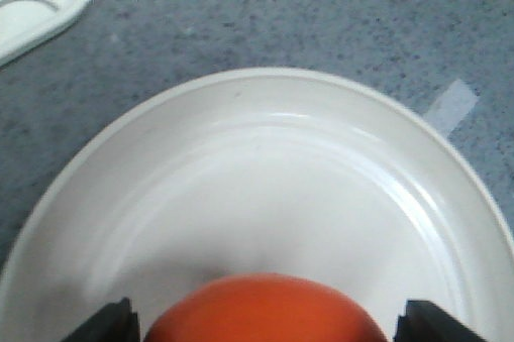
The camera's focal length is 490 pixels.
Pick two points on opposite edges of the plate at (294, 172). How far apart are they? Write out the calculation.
Physical size ≈ 18.0 cm
Edges: (21, 232), (500, 215)
Size in the image = √((500 - 21)² + (232 - 215)²) = 479 px
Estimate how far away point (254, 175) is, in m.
0.20
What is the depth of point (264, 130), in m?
0.20
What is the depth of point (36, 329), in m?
0.16
